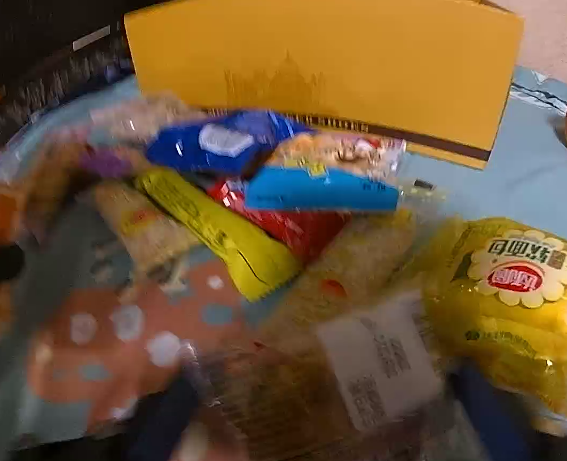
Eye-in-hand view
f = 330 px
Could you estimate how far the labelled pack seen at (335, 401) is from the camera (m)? ~0.078m.
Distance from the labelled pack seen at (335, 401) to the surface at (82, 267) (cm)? ~18.0cm.
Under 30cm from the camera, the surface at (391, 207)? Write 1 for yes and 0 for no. 1
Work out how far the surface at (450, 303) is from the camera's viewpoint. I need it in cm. ~10.0cm.
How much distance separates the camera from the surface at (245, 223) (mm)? ~163mm.
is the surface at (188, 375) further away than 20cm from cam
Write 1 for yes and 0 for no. 0
